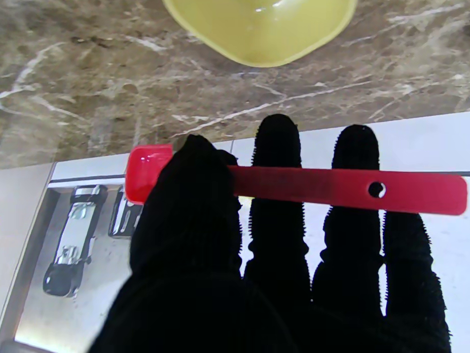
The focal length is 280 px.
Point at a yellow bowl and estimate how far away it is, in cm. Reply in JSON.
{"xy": [264, 24], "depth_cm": 18.9}
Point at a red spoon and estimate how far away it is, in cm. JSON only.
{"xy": [420, 192], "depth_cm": 8.8}
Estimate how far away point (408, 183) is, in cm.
8.9
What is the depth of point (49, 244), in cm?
61.5
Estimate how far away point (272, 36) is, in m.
0.193
